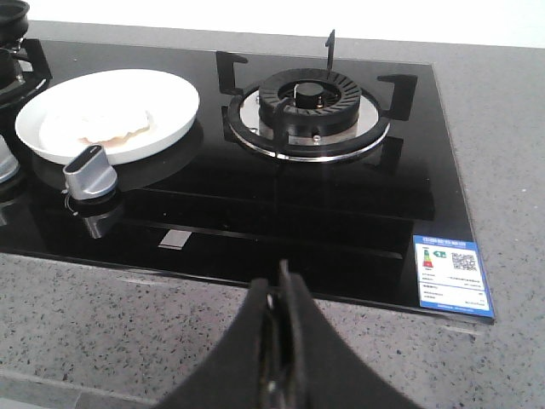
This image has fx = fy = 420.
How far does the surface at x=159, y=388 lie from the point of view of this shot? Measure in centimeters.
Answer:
About 24.6 cm
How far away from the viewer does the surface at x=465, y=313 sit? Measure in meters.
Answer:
About 0.273 m
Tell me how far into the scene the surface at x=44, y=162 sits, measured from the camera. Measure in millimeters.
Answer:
About 411 mm
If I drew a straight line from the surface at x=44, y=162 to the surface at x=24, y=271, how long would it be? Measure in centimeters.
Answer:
About 13.7 cm
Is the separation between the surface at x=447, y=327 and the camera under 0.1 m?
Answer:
No
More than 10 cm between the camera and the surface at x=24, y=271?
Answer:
Yes
